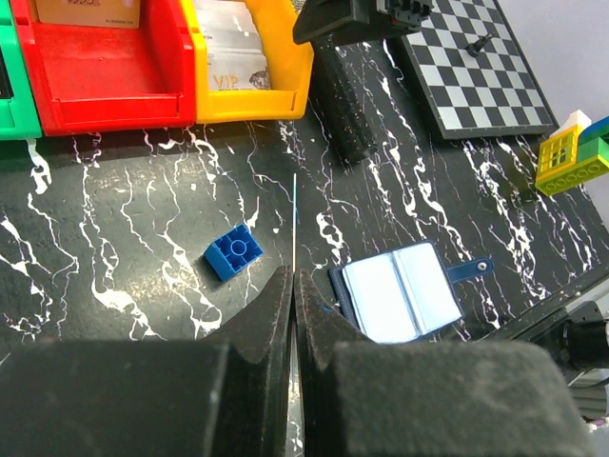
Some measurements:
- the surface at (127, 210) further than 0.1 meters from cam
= Yes
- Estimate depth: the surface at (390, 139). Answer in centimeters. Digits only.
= 49.2
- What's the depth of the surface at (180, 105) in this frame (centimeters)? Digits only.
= 32.7
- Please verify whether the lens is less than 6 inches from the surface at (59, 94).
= No
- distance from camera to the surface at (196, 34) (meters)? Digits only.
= 0.311
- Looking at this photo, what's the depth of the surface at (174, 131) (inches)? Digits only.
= 14.3
